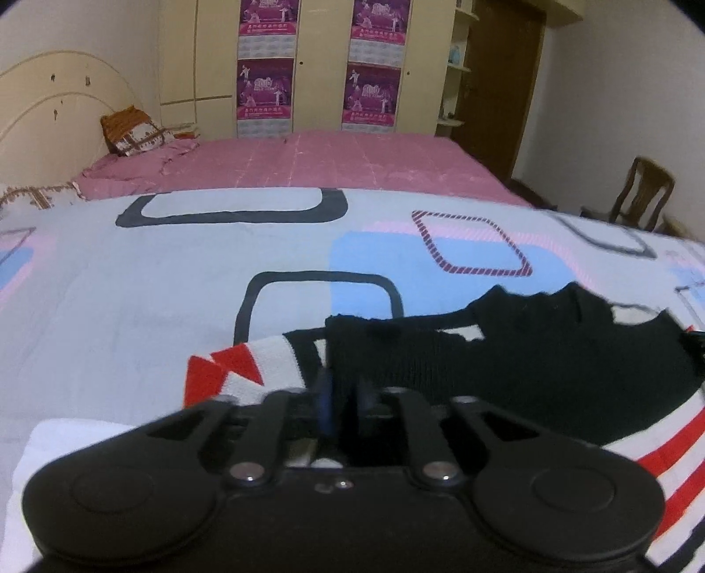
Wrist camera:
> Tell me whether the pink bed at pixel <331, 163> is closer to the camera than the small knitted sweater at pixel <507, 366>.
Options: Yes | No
No
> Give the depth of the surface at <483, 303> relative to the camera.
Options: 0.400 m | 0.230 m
0.230 m
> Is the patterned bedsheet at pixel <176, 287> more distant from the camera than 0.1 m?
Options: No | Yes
Yes
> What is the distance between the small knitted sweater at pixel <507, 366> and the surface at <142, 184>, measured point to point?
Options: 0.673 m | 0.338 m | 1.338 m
1.338 m
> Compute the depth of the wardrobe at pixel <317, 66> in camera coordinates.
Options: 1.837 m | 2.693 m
1.837 m
